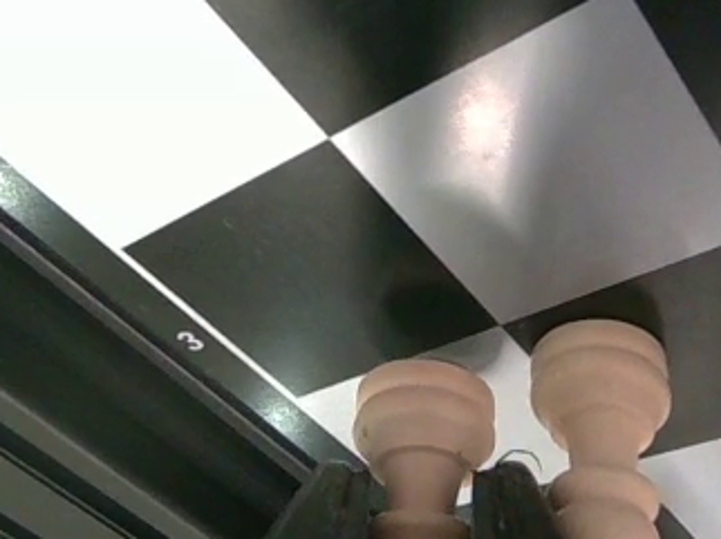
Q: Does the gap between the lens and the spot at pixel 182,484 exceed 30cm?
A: no
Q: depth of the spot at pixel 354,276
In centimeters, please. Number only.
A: 10.0
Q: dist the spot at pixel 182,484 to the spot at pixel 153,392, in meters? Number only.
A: 0.023
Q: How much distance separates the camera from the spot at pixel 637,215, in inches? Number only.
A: 3.4
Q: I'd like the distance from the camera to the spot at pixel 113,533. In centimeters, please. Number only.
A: 19.5
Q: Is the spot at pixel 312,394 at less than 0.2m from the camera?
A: yes
